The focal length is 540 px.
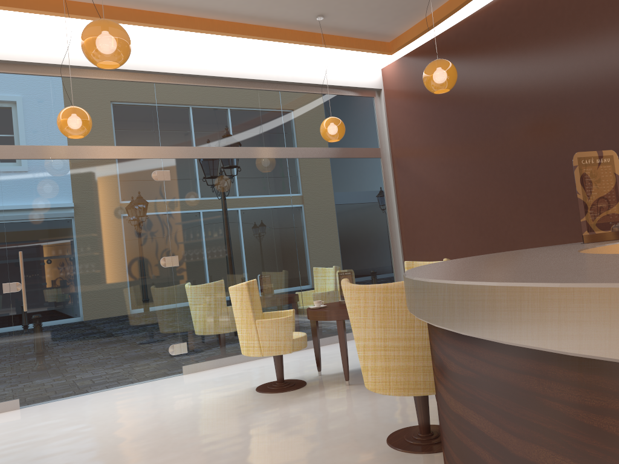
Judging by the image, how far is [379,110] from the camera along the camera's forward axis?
7.87 meters

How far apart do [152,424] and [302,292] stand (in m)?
3.05

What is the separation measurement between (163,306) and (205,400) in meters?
1.59

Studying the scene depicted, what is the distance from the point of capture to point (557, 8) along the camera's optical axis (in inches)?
206

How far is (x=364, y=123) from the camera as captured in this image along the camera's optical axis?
7710mm

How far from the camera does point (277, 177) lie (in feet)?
22.8

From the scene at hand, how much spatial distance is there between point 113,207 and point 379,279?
12.1 ft

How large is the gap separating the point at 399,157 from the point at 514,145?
6.60 feet

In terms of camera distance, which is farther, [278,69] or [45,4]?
[278,69]

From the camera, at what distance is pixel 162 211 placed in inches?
243

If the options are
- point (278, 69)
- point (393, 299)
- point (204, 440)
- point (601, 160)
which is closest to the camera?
point (601, 160)

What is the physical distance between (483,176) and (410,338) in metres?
3.89

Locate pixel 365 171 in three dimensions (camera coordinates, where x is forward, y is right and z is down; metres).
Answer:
(7.64, 0.80, -0.87)

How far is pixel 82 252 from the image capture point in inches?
225

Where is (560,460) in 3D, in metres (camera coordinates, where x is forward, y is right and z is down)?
(0.84, 0.39, 0.36)

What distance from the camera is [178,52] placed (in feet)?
20.8

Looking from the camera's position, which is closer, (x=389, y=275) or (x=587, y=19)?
(x=587, y=19)

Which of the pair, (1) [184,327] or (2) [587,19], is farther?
(1) [184,327]

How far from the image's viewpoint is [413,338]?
293 cm

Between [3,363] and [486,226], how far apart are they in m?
5.38

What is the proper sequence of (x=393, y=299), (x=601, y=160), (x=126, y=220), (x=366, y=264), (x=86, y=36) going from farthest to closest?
(x=366, y=264)
(x=126, y=220)
(x=86, y=36)
(x=393, y=299)
(x=601, y=160)

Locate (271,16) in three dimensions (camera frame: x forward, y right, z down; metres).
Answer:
(6.21, -0.44, -2.50)

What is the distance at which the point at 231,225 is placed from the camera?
259 inches
